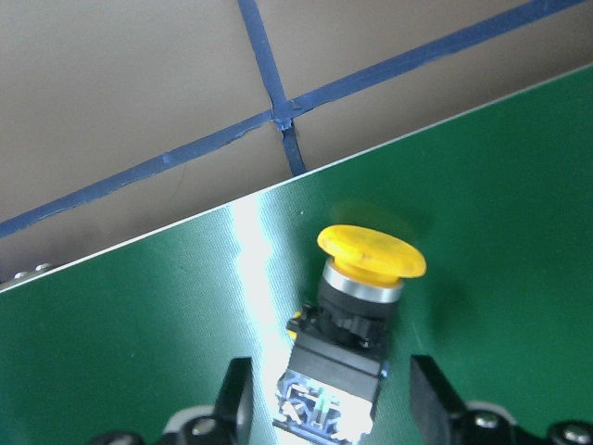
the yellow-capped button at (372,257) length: 42 mm.
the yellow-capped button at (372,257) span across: 21 mm.
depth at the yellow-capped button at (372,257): 154 mm.
